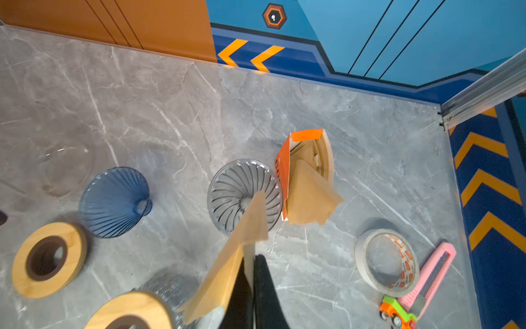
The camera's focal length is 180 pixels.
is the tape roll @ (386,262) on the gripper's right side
Yes.
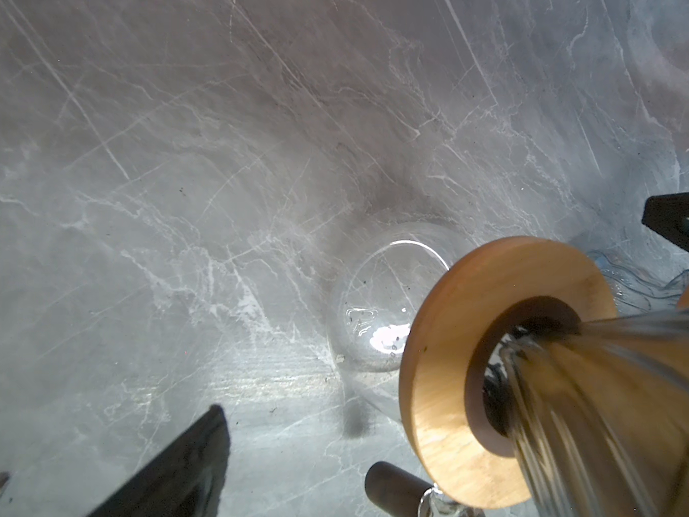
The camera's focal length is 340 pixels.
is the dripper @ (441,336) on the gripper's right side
Yes.
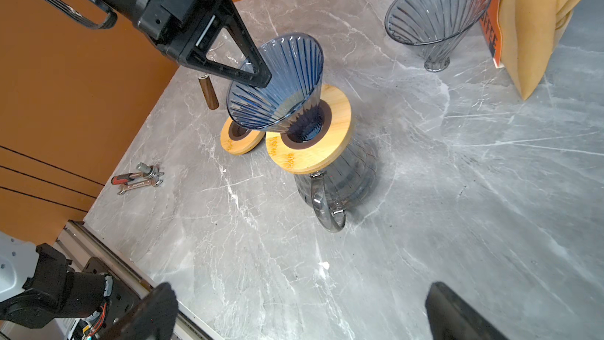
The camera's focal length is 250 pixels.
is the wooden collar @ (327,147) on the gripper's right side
Yes.
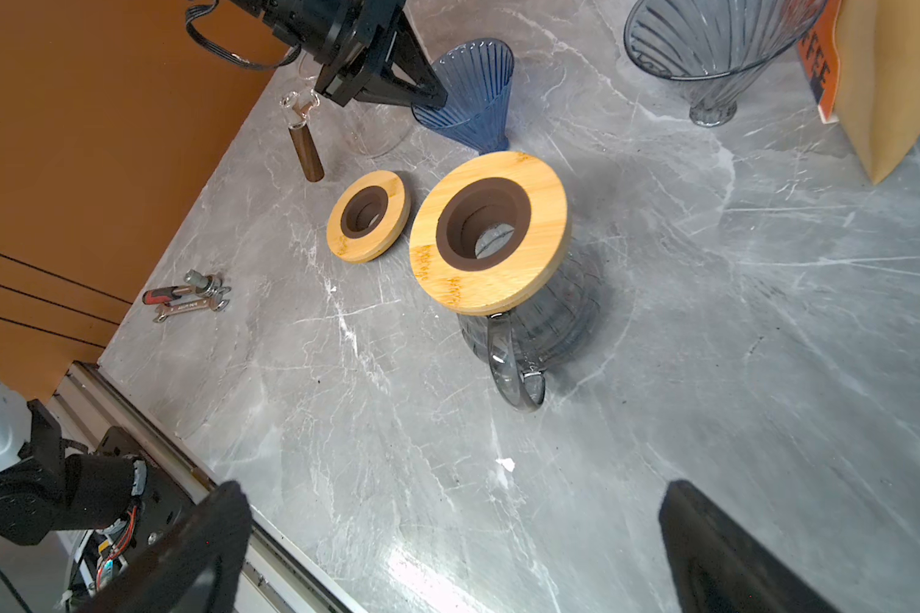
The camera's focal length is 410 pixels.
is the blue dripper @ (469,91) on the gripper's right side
Yes.
